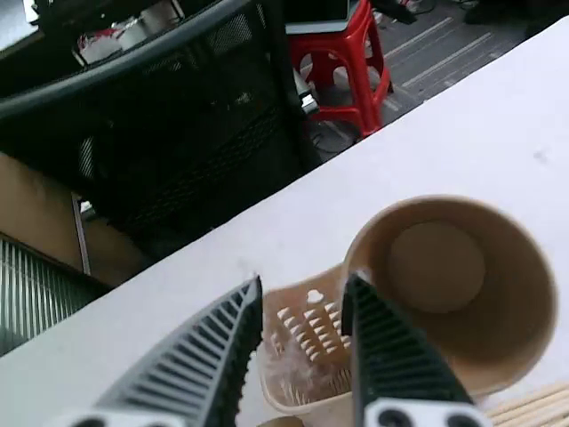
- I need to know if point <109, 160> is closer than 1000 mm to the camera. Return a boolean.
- True
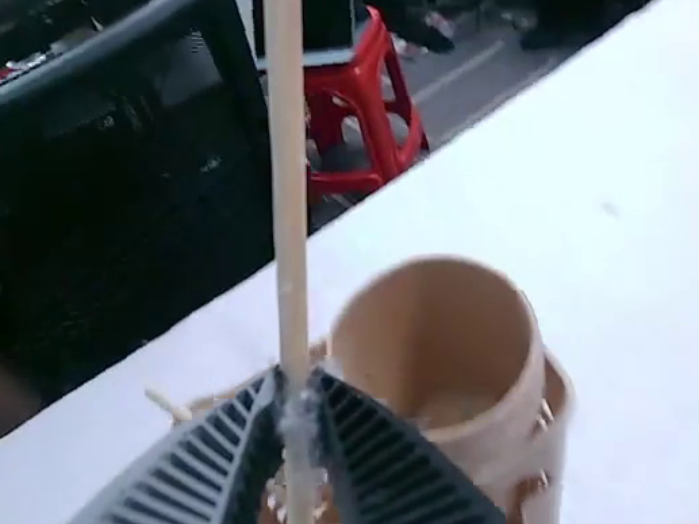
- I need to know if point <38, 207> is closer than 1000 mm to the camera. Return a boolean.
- True
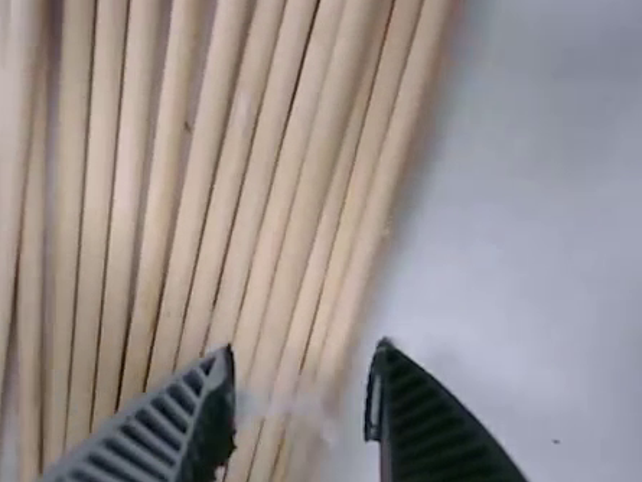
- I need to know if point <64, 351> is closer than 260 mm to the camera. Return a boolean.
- True
